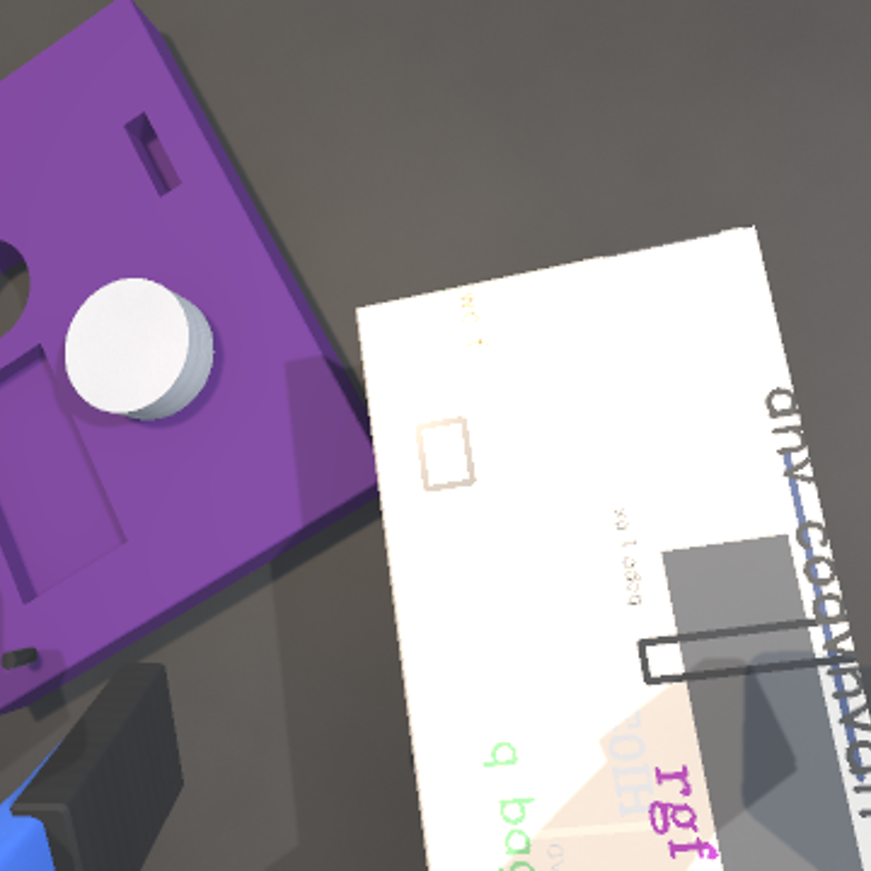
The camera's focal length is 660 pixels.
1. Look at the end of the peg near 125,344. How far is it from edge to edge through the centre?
Around 3.6 cm.
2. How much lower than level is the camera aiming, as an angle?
Around 76°.
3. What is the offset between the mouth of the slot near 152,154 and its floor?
Around 0.9 cm.
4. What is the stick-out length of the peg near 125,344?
Around 1.2 cm.
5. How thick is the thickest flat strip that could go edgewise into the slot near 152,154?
Around 0.8 cm.
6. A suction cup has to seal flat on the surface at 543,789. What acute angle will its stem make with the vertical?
Around 0°.
